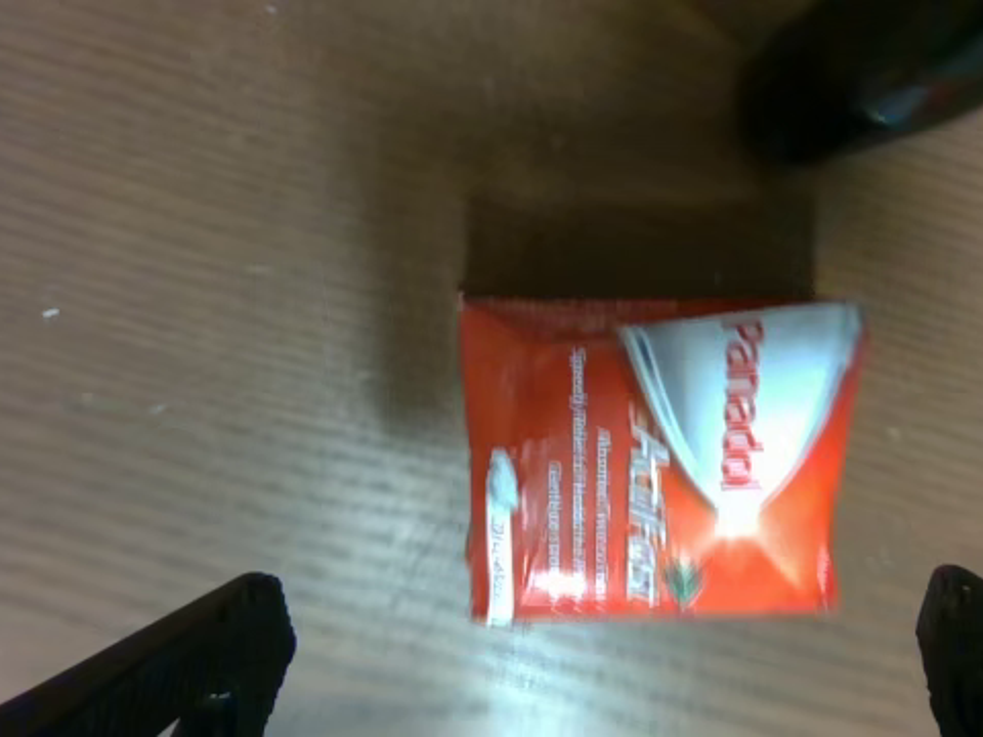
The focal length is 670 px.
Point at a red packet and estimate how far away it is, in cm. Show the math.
Position in the image: (658, 410)
Endpoints: (472, 461), (842, 461)
Apparent size = 842 - 472 = 370 px
Actual size ≈ 8.0 cm
Depth = focal length * actual size / apparent size = 670 * 8.0 / 370 = 14.5 cm
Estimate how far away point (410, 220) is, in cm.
15.9
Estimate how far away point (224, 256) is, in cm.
15.6
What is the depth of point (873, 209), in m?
0.17
